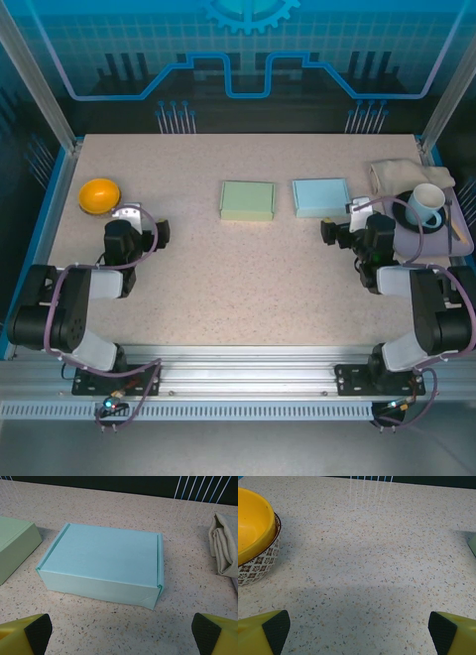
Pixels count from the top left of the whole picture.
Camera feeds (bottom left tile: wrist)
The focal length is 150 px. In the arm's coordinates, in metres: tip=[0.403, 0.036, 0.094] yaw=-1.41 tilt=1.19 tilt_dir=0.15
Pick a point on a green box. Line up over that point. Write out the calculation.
Green box: at (13, 547)
Where the gripper would land: (119, 651)
Offset right in the picture ≈ -0.158 m
Offset up in the picture ≈ 0.128 m
Picture right, in the arm's axes = (cos(yaw), sin(yaw)) = (cos(-1.41), sin(-1.41)) = (0.160, -0.987)
Picture up, in the arm's axes = (-sin(yaw), cos(yaw)) = (0.987, 0.160)
Move = offset right × picture right + offset up × picture up = -0.158 × (0.160, -0.987) + 0.128 × (0.987, 0.160) = (0.101, 0.176) m
Target = tip + move = (0.403, 0.036) + (0.101, 0.176) = (0.504, 0.212) m
Distance to move = √(0.101² + 0.176²) = 0.203 m
Lined up before the move (within 0.02 m)? 0.203 ≥ 0.02, so no
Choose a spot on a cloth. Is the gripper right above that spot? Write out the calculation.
Cloth: at (225, 547)
Where the gripper would land: (119, 651)
Offset right in the picture ≈ 0.151 m
Offset up in the picture ≈ 0.122 m
Picture right, in the arm's axes = (cos(yaw), sin(yaw)) = (cos(-1.41), sin(-1.41)) = (0.160, -0.987)
Picture up, in the arm's axes = (-sin(yaw), cos(yaw)) = (0.987, 0.160)
Move = offset right × picture right + offset up × picture up = 0.151 × (0.160, -0.987) + 0.122 × (0.987, 0.160) = (0.145, -0.130) m
Target = tip + move = (0.403, 0.036) + (0.145, -0.130) = (0.548, -0.094) m
Distance to move = √(0.145² + (-0.130)²) = 0.195 m
Lined up (within 0.02 m)? 0.195 ≥ 0.02, so no
